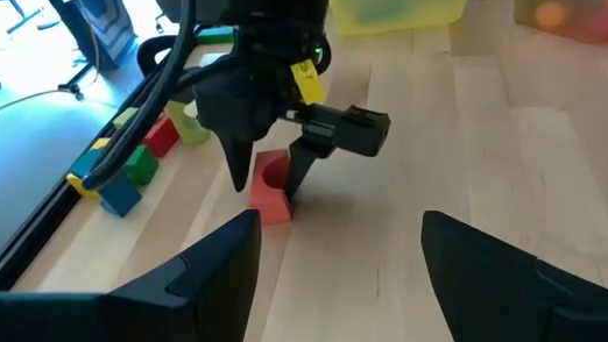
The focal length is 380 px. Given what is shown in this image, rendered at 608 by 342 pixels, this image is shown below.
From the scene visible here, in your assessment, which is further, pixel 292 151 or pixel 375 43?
pixel 375 43

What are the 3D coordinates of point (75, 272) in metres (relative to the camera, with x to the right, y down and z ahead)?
(-0.201, 0.089, 0.326)

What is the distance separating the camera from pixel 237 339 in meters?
0.084

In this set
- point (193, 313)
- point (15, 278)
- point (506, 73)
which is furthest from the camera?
point (506, 73)

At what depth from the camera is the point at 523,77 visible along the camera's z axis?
1.297ft

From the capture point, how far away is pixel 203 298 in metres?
0.063

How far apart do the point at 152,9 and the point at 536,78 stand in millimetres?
3378

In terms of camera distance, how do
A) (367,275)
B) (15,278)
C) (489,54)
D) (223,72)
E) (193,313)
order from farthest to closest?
1. (489,54)
2. (15,278)
3. (367,275)
4. (223,72)
5. (193,313)

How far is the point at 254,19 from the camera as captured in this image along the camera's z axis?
0.219 metres

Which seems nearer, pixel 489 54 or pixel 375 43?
pixel 489 54

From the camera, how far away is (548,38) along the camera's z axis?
1.426ft

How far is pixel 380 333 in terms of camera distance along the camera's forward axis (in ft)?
0.805

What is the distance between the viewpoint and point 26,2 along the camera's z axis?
3281 mm

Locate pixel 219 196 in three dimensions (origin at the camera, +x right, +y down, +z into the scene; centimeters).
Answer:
(-8.1, 2.4, 35.9)

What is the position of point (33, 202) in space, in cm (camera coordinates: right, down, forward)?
(-132.6, 15.7, 180.9)

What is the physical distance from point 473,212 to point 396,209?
5.8 centimetres

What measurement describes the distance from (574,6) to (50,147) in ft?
8.075

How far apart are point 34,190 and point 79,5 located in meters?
1.321

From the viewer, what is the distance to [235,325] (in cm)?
8.2

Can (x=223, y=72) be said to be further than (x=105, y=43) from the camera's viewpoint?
No

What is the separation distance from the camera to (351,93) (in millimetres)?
433

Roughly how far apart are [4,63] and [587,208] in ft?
13.477

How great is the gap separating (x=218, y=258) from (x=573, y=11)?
49.7 centimetres
